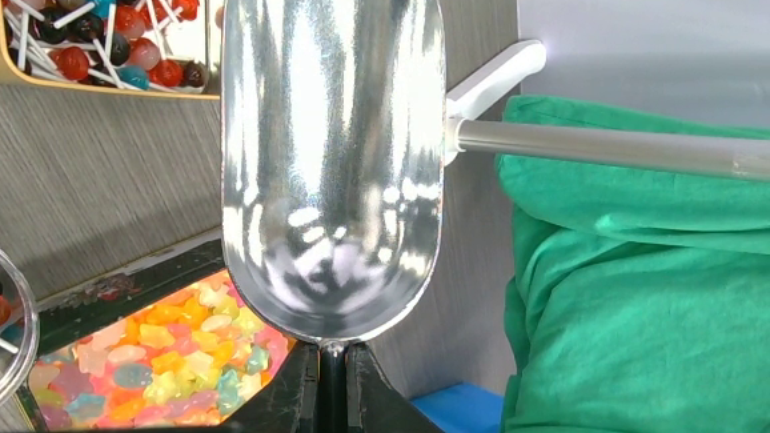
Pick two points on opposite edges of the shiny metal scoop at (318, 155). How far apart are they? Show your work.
Actual span: about 5.5 cm
Edge pixels: (224, 155), (442, 155)
Span in the image = 442 - 224 = 218 px
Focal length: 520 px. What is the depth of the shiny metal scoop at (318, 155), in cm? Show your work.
Depth = focal length * actual span / span in the image = 520 * 5.5 / 218 = 13.1 cm
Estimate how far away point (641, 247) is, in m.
0.393
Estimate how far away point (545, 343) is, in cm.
39.0
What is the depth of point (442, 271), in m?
0.537
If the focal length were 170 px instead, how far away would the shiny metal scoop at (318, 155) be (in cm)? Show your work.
Depth = focal length * actual span / span in the image = 170 * 5.5 / 218 = 4.3 cm
